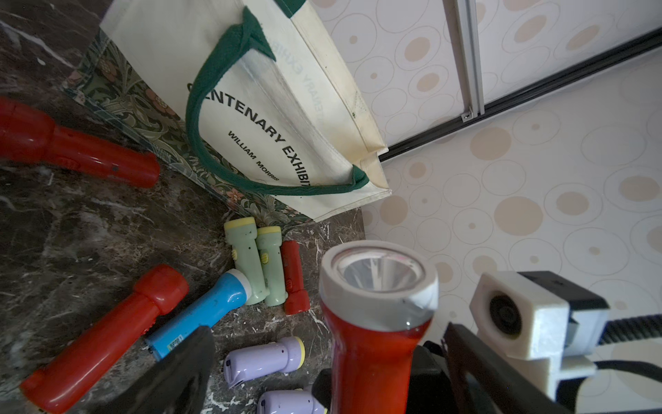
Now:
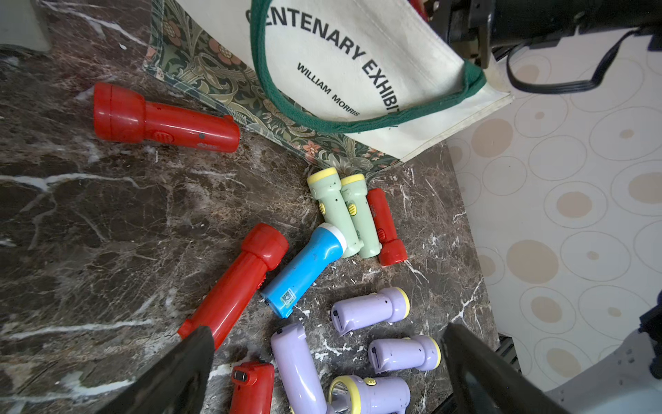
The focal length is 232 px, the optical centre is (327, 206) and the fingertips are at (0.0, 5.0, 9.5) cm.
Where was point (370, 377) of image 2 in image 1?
out of view
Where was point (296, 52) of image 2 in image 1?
[229, 123]
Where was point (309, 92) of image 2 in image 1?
[236, 154]
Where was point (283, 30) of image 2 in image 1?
[219, 105]
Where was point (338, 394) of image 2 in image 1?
out of view
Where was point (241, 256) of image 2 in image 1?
[130, 297]
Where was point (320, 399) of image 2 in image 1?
out of view
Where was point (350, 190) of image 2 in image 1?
[265, 240]
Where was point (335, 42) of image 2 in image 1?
[262, 126]
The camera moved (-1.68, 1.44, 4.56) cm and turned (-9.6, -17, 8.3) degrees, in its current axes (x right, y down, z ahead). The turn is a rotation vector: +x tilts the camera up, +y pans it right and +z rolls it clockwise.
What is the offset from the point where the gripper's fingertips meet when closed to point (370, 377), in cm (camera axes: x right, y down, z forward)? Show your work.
In image 1: out of view, so can't triangulate
Depth by eye ≈ 30.1 cm
Right of the camera ≈ 5.6 cm
Down from the camera ≈ 20.8 cm
Offset = (right, down, depth) - fingertips = (5.6, 20.8, 30.1) - (0.0, 5.0, 9.5) = (5.6, 15.8, 20.6) cm
Would the fingertips close on that exact spot? no
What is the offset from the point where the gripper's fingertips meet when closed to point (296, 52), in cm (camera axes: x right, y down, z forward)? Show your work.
In image 1: (229, 123)
Lens distortion: small, but non-square pixels can throw off triangulation
Depth by eye ≈ 20.3 cm
Right of the camera ≈ -2.7 cm
Down from the camera ≈ -12.6 cm
Offset = (right, down, depth) - fingertips = (-2.7, -12.6, 20.3) - (0.0, 5.0, 9.5) = (-2.7, -17.6, 10.8) cm
Would the fingertips close on that exact spot? no
